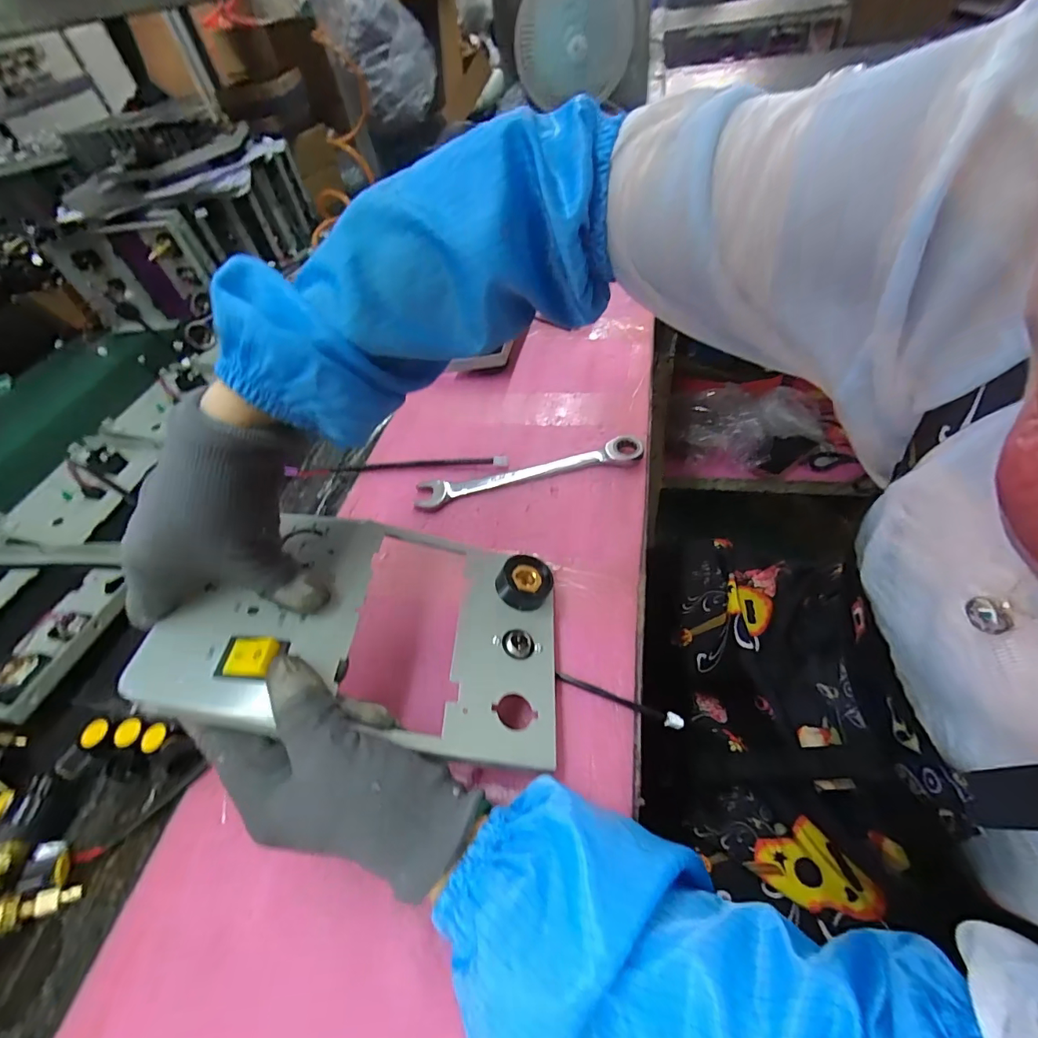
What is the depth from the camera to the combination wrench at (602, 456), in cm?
45.5
